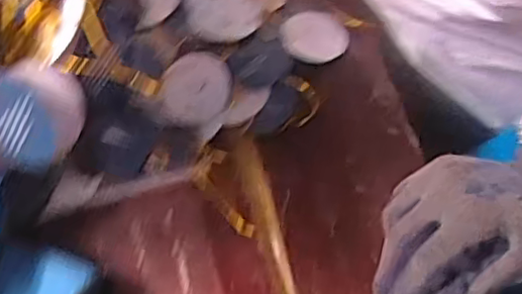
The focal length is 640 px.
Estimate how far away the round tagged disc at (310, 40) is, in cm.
51.8
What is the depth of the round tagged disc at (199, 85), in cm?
48.5
